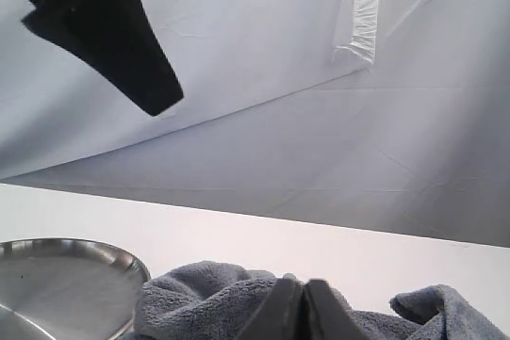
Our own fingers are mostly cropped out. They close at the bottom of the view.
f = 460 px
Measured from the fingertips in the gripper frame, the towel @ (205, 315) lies 2.6 inches to the left, 4.8 inches down and 7.8 inches forward.
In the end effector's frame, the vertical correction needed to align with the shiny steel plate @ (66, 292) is 7.1 inches down.
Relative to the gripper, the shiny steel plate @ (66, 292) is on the left.
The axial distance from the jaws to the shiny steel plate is 13.0 inches.
